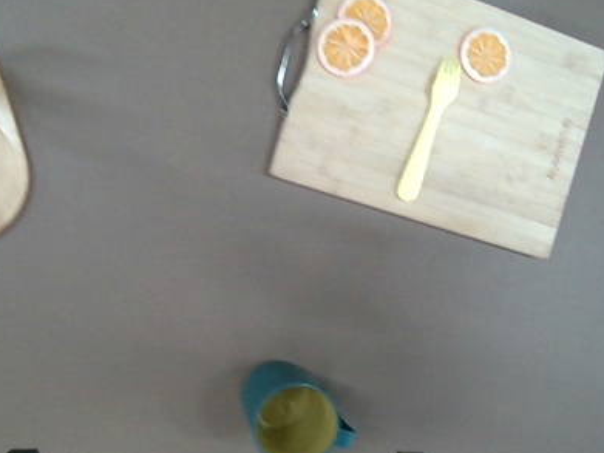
Depth estimate for the point at (x=402, y=169), please. Measure in mm. Answer in a sentence. -> It's about 644mm away.
Need the farther of the point at (x=39, y=320) and the point at (x=430, y=269) from the camera. Answer in a sentence. -> It's the point at (x=430, y=269).
distance from camera to the point at (x=25, y=79) (mm)? Answer in a sentence. -> Its depth is about 568mm.
In this image, is the point at (x=56, y=146) over 400mm away from the camera? Write 1 for yes and 0 for no. -> 1
I'd like the distance from the camera to the point at (x=302, y=364). Measure in mm. Tell me briefly. -> Somewhere near 643mm.
